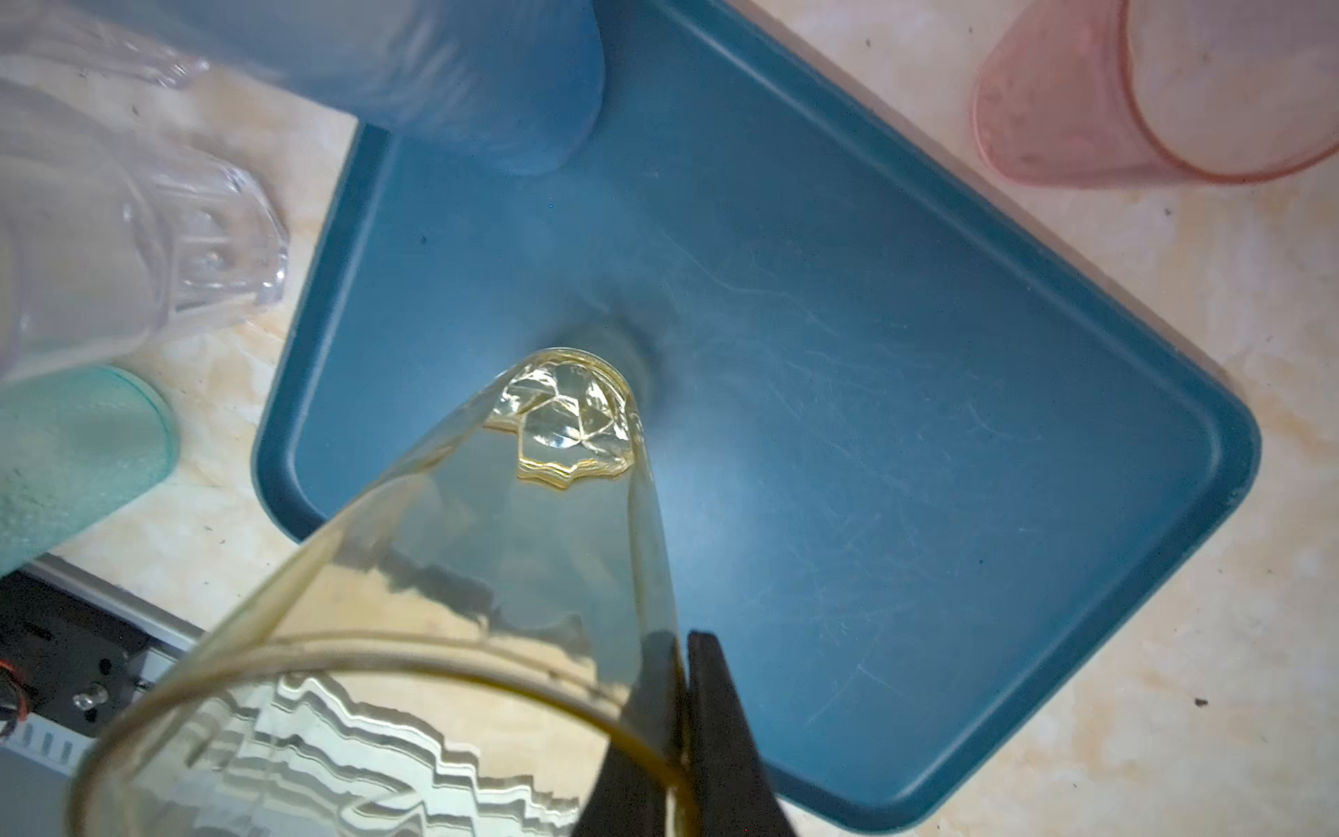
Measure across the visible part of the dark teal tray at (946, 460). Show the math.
Physical span ≈ 39.3 cm
Opposite edges: (352, 154), (1062, 681)
Span in pixels = √((1062 - 352)² + (681 - 154)²) = 884 px
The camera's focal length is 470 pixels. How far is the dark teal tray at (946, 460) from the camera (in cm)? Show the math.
Depth = focal length · physical span / span in pixels = 470 · 39.3 / 884 = 20.9 cm
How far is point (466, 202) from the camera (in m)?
0.190
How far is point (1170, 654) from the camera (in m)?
0.242
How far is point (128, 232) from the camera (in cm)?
14.3
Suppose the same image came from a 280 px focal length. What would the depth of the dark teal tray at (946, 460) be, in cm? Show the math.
Depth = focal length · physical span / span in pixels = 280 · 39.3 / 884 = 12.4 cm
